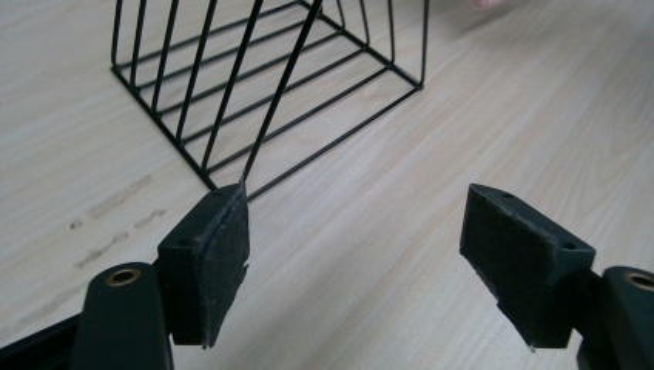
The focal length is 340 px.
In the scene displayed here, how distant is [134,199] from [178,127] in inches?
2.07

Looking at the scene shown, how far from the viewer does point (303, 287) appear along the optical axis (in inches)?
7.26

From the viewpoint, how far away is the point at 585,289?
2.64 inches

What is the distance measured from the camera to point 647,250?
0.734 feet

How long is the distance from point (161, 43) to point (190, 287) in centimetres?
27.9

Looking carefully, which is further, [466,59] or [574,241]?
[466,59]

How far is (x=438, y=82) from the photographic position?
296 millimetres

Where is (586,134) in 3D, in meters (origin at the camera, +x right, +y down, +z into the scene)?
(0.222, -0.042, 0.281)

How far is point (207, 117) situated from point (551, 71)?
326mm

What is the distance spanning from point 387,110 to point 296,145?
3.28 inches

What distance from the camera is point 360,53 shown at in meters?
0.305

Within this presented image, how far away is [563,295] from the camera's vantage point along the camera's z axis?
68 mm

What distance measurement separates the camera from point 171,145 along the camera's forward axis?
0.739ft

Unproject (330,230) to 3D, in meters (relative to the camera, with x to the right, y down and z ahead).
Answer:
(0.003, 0.028, 0.205)

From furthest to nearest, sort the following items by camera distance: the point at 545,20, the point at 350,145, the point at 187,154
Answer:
the point at 545,20
the point at 350,145
the point at 187,154

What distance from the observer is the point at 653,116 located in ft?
1.005

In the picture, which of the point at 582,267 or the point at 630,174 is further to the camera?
the point at 630,174

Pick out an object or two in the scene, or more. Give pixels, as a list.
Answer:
- wire rack (270, 85)
